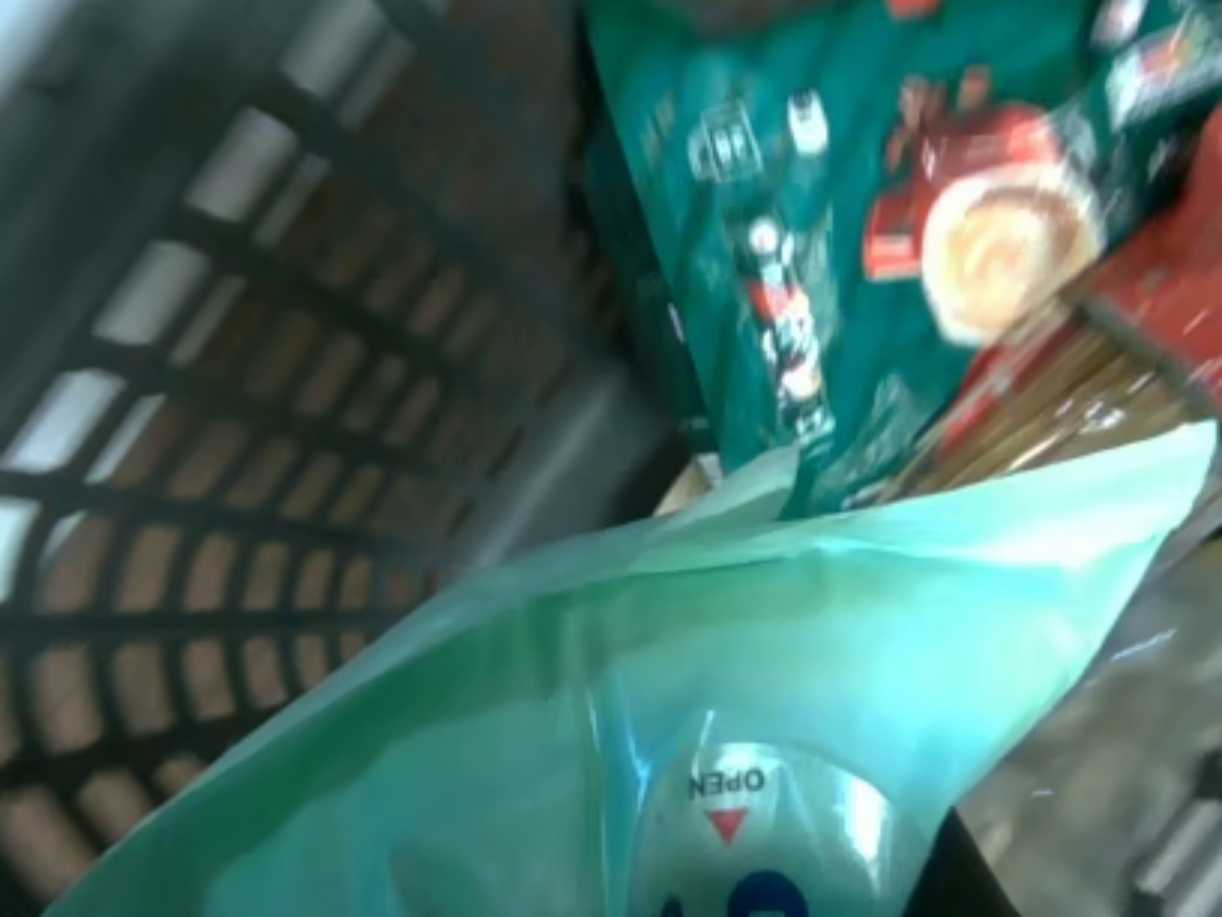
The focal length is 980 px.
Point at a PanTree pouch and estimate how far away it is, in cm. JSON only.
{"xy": [852, 238], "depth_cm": 27.0}
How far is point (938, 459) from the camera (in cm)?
28.7
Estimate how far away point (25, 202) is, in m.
0.187
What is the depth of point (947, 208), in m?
0.273
